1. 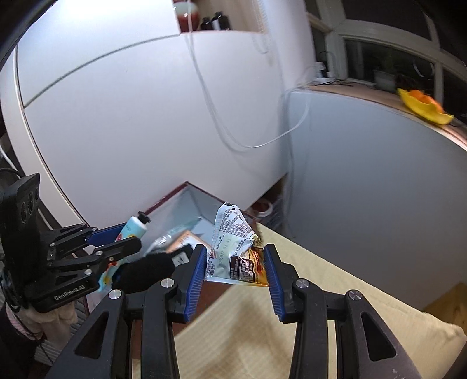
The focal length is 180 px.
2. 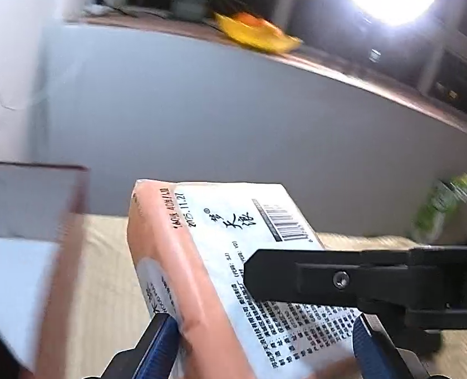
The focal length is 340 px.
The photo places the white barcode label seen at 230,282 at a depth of 5 in.
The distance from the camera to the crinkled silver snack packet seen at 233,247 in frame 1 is 4 in.
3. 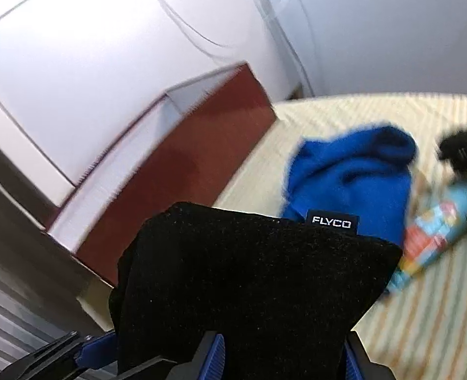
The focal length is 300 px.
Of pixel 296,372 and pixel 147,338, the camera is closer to pixel 296,372.
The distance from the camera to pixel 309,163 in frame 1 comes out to 23 in.
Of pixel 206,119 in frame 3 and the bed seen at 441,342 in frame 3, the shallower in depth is the bed seen at 441,342 in frame 3.
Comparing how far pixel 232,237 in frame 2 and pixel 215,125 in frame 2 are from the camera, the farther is pixel 215,125 in frame 2.
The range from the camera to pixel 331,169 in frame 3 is 9 in.
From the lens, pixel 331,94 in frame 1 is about 15 in away.
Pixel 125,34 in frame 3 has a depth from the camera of 17 in.
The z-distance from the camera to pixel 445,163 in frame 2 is 37 in.
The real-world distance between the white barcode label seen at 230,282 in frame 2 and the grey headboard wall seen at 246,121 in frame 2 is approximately 27 in.
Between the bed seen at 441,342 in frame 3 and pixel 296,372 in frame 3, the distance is 4 in.
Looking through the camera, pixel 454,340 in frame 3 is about 5 in away.
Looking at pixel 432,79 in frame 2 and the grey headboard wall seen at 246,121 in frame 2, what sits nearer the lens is the grey headboard wall seen at 246,121 in frame 2.
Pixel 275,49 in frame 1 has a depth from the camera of 15 in.
